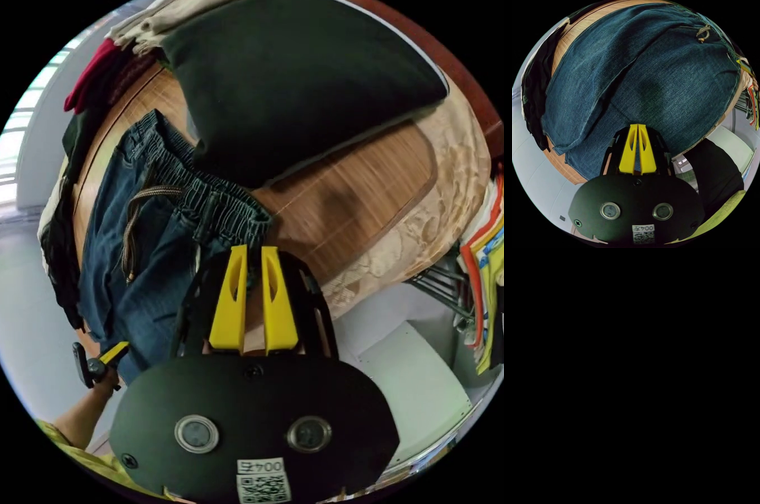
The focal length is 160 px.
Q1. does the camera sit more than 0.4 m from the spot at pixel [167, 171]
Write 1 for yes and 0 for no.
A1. 0

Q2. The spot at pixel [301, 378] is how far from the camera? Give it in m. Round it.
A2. 0.04

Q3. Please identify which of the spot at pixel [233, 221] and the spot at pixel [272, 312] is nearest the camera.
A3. spot at pixel [272, 312]

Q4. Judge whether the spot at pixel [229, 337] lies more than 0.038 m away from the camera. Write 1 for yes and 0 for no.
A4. 1

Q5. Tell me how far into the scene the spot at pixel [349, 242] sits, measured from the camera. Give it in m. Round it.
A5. 0.17

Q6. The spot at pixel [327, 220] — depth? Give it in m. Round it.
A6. 0.18

